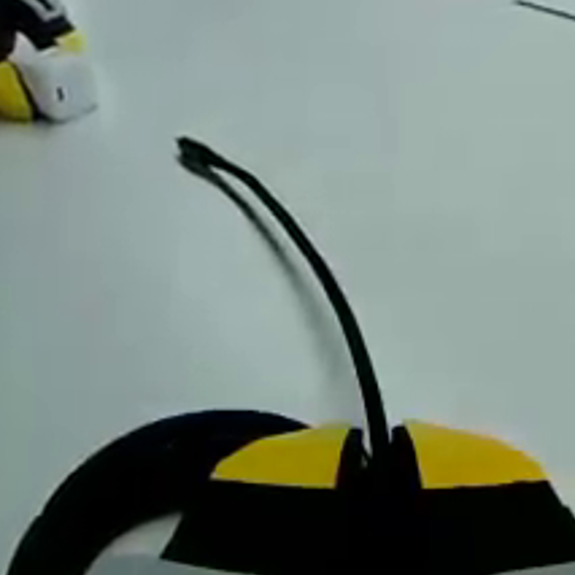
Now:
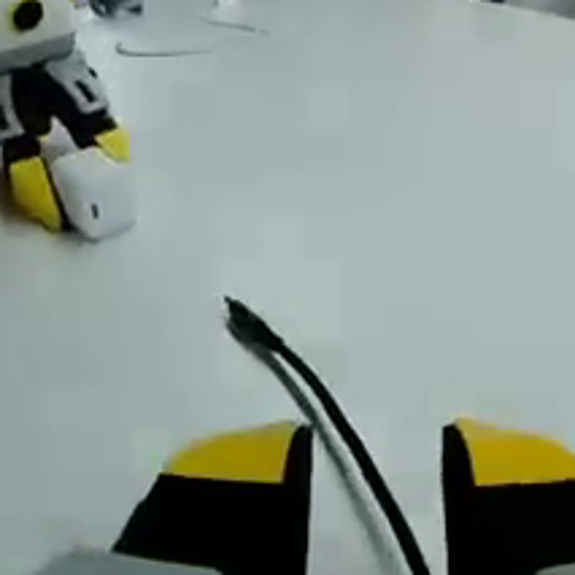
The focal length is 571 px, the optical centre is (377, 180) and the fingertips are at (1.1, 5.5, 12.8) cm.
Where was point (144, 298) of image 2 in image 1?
[112, 167]
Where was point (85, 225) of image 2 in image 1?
[52, 109]
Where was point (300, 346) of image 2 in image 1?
[242, 163]
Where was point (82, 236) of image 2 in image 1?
[51, 120]
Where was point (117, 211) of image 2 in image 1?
[80, 94]
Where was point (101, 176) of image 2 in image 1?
[63, 64]
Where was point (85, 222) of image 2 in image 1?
[52, 107]
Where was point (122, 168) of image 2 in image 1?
[82, 59]
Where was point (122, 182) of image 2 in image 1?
[83, 68]
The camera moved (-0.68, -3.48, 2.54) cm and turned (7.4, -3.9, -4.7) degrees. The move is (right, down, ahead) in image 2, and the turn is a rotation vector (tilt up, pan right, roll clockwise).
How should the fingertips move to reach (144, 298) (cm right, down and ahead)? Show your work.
Same point in image 1: (112, 167)
Lens distortion: too large to triangulate
Depth ≈ 23.4 cm
Right of the camera ≈ -10.3 cm
Down from the camera ≈ 5.2 cm
From the fingertips = (right, down, depth) − fingertips = (-10.3, 5.2, 23.4) − (1.1, 5.5, 12.8) = (-11.4, -0.3, 10.6) cm
Between the fingers? no
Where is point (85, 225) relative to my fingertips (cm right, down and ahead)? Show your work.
Same point in image 1: (52, 109)
Lens distortion: too large to triangulate
Depth ≈ 27.8 cm
Right of the camera ≈ -15.7 cm
Down from the camera ≈ 2.4 cm
From the fingertips = (right, down, depth) − fingertips = (-15.7, 2.4, 27.8) − (1.1, 5.5, 12.8) = (-16.8, -3.1, 15.0) cm
Between the fingers? no
